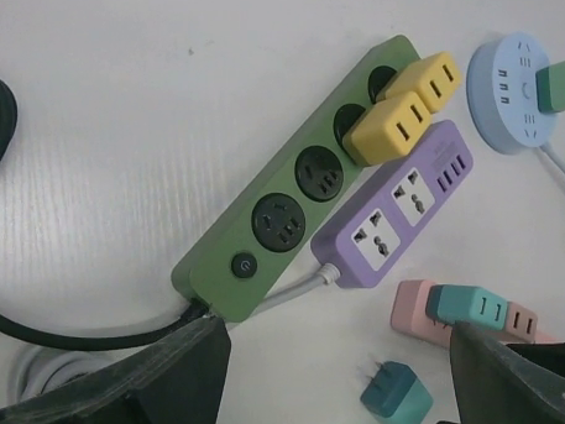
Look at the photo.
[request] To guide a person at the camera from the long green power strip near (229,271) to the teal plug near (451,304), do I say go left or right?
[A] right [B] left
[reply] A
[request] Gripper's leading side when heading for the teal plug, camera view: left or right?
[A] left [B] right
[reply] B
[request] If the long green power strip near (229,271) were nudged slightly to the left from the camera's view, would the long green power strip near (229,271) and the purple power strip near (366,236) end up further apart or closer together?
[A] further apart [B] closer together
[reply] A
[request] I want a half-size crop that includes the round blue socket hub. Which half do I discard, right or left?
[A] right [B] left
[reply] B
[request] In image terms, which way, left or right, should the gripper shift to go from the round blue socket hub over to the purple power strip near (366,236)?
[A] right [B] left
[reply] B
